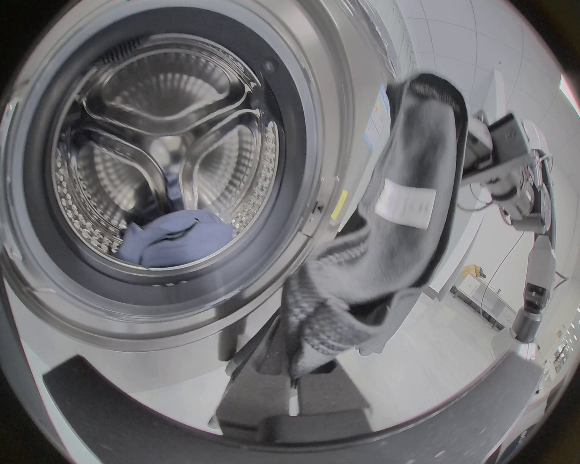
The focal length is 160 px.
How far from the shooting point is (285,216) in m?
0.221

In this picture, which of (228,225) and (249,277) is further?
(228,225)

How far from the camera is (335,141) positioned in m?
0.200

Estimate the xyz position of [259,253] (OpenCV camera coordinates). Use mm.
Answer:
(-44, 32, 230)

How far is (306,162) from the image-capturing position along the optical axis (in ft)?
0.581

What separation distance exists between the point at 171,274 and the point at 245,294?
120mm

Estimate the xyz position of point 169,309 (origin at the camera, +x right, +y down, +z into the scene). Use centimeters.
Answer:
(-15.0, 9.7, 15.2)

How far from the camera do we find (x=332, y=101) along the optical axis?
0.159 metres

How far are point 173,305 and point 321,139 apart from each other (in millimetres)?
285

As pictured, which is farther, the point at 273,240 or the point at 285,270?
the point at 285,270

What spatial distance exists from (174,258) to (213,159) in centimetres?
28.0

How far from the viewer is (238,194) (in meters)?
0.464

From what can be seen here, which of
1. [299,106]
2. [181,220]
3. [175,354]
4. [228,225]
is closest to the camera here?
[299,106]

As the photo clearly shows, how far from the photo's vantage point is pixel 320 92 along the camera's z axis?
14.2cm

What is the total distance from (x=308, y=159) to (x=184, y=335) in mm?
306

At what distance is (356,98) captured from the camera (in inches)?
6.52

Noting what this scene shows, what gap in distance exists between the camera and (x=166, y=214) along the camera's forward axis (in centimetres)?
34.1
